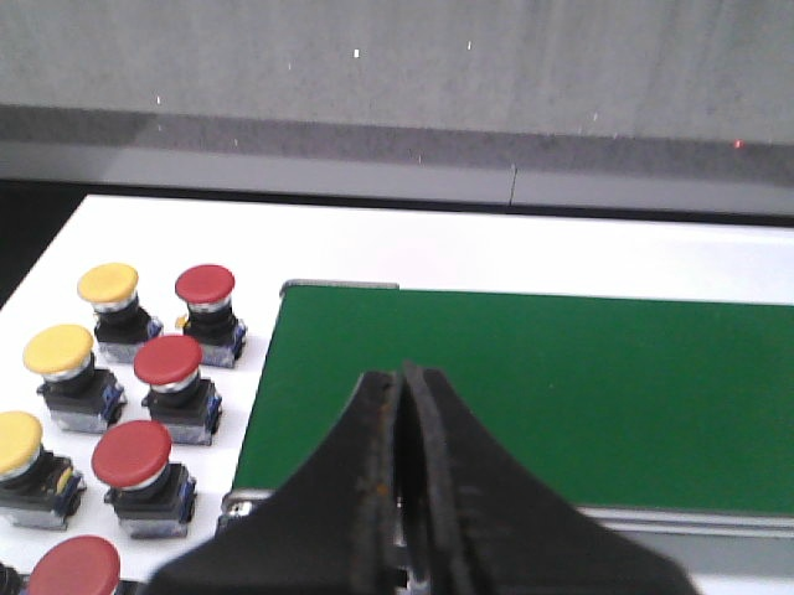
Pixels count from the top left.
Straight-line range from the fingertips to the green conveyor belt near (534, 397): twenty-five centimetres.
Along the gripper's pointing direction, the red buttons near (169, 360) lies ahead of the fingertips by twenty-two centimetres.
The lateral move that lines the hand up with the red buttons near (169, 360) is thirteen centimetres left.
